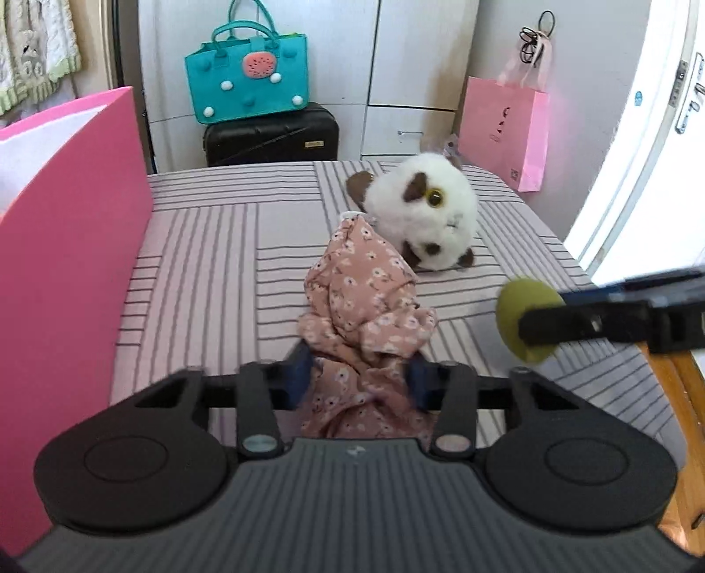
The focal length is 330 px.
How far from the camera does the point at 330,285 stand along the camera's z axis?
14.5cm

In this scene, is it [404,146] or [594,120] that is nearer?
[594,120]

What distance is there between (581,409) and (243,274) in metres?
0.196

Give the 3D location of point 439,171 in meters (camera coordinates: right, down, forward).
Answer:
(0.049, -0.059, 0.182)

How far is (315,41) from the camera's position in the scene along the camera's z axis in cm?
78.2

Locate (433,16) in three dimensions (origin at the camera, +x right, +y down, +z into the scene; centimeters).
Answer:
(24.9, -80.4, 78.7)

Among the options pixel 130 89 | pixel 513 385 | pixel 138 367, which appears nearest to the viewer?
pixel 513 385

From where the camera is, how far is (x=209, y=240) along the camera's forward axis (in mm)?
226

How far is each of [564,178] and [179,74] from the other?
1.066 m

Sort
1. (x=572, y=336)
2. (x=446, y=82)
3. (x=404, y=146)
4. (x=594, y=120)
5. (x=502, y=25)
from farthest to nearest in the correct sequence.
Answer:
(x=404, y=146) > (x=446, y=82) > (x=502, y=25) > (x=594, y=120) > (x=572, y=336)

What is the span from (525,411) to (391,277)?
8.5cm

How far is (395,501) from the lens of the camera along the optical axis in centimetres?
4.5

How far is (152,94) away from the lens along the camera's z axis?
28.93 inches

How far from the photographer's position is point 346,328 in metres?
0.137

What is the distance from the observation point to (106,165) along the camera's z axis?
147 mm

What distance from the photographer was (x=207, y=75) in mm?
620

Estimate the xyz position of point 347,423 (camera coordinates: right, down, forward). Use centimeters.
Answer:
(-0.3, 6.2, 12.5)

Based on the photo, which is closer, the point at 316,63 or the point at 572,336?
the point at 572,336

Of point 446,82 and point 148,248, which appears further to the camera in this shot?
point 446,82

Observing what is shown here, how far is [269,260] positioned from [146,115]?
93.2 cm

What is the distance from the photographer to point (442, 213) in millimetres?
179

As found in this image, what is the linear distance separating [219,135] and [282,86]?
19.7 cm

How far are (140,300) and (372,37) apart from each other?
0.981 metres
